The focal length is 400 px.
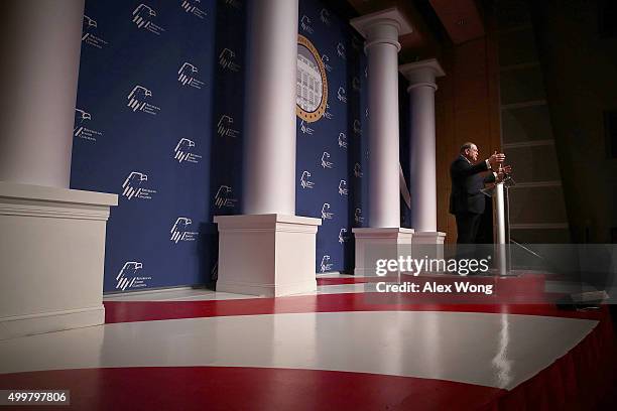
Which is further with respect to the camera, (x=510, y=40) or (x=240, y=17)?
(x=510, y=40)

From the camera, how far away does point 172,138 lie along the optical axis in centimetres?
315

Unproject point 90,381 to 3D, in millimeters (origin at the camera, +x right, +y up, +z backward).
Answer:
(-605, -487, -1097)

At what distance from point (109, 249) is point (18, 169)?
102 cm

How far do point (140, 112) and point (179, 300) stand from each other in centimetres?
140

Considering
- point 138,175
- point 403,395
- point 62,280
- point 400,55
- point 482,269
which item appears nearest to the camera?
point 403,395

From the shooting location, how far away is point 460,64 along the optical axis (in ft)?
26.1

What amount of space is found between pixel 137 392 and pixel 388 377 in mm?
677

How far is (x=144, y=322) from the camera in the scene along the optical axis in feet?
6.39

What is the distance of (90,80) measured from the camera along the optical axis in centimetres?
262

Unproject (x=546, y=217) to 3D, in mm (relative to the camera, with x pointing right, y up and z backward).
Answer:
(4482, -218, -7441)

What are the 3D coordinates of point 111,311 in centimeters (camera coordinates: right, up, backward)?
(-110, -60, -222)

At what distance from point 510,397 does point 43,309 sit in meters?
1.81

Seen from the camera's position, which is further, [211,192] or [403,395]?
[211,192]

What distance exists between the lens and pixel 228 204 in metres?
3.67

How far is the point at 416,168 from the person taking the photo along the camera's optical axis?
282 inches

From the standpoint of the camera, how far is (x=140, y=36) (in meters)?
2.95

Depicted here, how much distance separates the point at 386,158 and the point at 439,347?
419cm

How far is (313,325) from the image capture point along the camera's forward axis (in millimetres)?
1942

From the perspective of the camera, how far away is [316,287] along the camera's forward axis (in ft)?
11.5

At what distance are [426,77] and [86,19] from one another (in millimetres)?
5899

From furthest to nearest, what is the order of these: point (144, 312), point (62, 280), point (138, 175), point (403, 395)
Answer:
1. point (138, 175)
2. point (144, 312)
3. point (62, 280)
4. point (403, 395)

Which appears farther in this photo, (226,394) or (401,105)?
(401,105)
